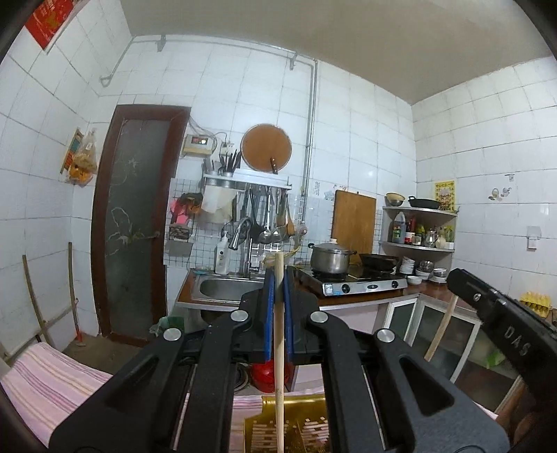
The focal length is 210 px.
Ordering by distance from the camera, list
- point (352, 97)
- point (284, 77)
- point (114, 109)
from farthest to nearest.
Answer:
point (352, 97) → point (284, 77) → point (114, 109)

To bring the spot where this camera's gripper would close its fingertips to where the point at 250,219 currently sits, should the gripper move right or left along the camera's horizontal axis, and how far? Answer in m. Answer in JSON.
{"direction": "left", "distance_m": 0.168}

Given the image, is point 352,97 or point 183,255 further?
point 352,97

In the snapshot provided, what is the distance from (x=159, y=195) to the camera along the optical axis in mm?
1299

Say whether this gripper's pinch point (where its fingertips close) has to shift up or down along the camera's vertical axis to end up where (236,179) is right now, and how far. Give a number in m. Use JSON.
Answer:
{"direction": "up", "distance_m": 0.304}

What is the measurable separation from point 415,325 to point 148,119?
245.8 centimetres

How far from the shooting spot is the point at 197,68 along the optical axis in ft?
4.303

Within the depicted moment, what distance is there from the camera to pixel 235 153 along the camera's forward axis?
1.399m

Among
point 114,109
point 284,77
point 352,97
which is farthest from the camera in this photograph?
point 352,97

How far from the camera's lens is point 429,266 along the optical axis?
1584 millimetres

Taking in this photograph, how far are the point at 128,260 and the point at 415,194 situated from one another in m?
2.708

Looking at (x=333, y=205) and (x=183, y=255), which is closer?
(x=183, y=255)

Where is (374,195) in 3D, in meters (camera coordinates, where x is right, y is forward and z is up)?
(0.851, 1.779, 0.235)

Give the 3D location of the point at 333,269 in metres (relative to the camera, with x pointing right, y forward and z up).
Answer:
(0.318, 1.202, -0.275)

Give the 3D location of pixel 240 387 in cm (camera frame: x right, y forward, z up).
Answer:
(-20.9, 89.8, -89.7)

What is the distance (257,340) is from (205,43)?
2107 millimetres

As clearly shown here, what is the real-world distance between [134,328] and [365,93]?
2.973 m

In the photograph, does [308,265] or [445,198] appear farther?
[445,198]

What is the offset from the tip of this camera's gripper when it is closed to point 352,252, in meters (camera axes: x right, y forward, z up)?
(0.435, 1.083, -0.147)

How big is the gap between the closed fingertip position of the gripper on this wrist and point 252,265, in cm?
129.3

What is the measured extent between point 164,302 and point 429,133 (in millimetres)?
2933

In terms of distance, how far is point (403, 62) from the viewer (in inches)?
51.74

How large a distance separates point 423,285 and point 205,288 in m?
1.637

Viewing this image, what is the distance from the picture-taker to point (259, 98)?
1.465 metres

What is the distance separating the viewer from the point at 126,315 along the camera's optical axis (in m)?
1.237

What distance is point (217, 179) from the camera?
1315 mm

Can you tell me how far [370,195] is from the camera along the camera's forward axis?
5.801 feet
